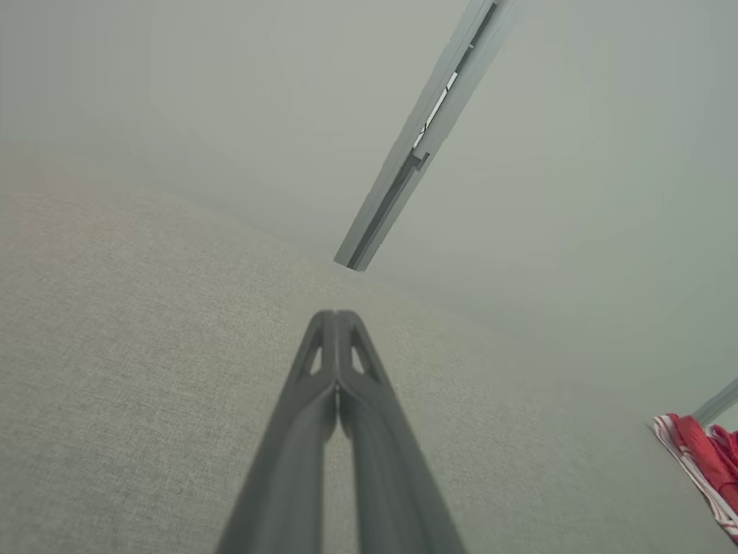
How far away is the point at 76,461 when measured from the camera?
0.161 m

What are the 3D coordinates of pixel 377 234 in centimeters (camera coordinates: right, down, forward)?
(1.8, -8.2, 78.1)

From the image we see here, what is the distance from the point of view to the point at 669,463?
0.455 meters

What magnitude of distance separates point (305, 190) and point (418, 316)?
0.376 metres

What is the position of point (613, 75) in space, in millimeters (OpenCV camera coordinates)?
(397, -327, 665)

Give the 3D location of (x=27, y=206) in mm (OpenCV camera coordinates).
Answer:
(-262, -55, 284)

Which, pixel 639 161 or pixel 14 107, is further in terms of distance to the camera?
pixel 639 161

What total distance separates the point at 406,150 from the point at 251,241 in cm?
38.8

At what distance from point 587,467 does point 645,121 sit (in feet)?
2.048

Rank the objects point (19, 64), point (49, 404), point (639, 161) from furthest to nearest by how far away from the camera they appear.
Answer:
point (639, 161), point (19, 64), point (49, 404)

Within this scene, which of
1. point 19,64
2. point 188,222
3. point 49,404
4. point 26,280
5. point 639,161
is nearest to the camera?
point 49,404

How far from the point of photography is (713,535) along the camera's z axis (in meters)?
0.368

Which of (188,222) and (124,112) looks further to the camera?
(124,112)

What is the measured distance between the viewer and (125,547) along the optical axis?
0.146 metres

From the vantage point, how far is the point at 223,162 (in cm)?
68.2

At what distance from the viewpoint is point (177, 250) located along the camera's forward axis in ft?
1.075

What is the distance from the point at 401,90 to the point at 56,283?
1.879ft

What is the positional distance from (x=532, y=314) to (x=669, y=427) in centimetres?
38.4

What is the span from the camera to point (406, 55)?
0.628m

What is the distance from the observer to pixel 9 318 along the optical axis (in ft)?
0.652

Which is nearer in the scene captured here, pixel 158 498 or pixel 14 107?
pixel 158 498

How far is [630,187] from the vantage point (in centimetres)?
75.5

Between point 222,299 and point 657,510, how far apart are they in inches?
16.73
